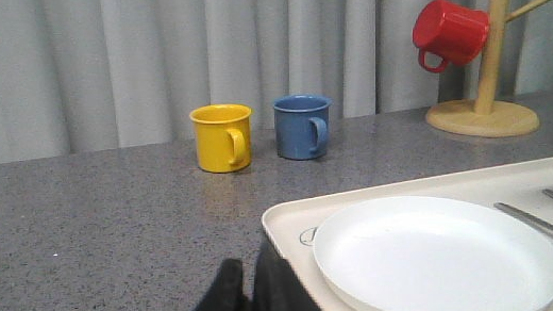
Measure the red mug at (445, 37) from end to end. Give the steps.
Actual span ≈ 9.4 cm
Edge pixels: (413, 28), (480, 48)
Span in the image = √((480 - 413)² + (48 - 28)²) = 70 px
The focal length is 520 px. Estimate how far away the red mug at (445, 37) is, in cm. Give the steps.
Distance = focal length × actual span / span in the image = 520 × 9.4 / 70 = 69.8 cm
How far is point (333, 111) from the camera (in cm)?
82.7
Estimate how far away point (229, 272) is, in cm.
10.8
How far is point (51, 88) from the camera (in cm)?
70.1
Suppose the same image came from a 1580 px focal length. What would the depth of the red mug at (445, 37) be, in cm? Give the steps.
Distance = focal length × actual span / span in the image = 1580 × 9.4 / 70 = 212.2 cm
